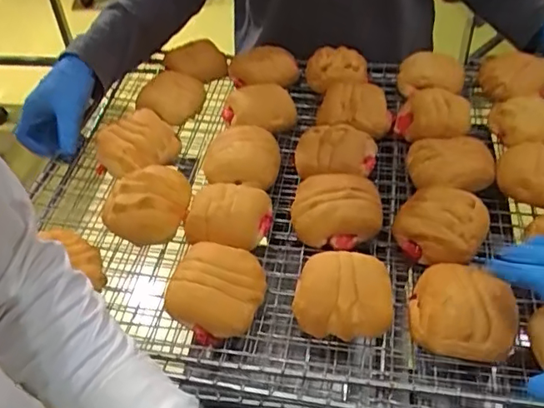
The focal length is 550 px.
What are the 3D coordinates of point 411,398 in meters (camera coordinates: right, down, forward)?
(0.120, 0.168, 0.475)

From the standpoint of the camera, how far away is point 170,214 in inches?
23.87

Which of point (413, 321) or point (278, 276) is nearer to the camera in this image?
point (413, 321)

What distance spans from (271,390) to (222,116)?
39.9 cm

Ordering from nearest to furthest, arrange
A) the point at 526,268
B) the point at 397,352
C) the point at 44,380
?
1. the point at 44,380
2. the point at 526,268
3. the point at 397,352

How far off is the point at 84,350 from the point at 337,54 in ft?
1.840

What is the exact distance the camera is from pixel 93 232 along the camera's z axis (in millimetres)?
635

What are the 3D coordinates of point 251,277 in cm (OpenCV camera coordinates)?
(-2.0, 7.1, 53.0)

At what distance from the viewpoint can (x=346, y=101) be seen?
0.728 meters

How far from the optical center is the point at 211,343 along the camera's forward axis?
1.698 ft

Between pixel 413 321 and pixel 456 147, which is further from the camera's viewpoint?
pixel 456 147

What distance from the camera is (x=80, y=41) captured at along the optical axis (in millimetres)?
716

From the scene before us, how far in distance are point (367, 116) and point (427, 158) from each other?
0.108m

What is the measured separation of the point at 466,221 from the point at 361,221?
10.4 cm

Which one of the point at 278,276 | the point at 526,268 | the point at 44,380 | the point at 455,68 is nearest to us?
the point at 44,380

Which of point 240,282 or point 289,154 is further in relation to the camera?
point 289,154

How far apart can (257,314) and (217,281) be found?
5.6 cm

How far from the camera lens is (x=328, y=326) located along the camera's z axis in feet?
1.686

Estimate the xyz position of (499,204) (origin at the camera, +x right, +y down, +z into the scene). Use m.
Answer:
(0.262, 0.000, 0.635)

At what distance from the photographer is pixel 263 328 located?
0.536 meters

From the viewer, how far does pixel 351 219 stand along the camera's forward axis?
1.890ft

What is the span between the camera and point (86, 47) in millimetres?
715
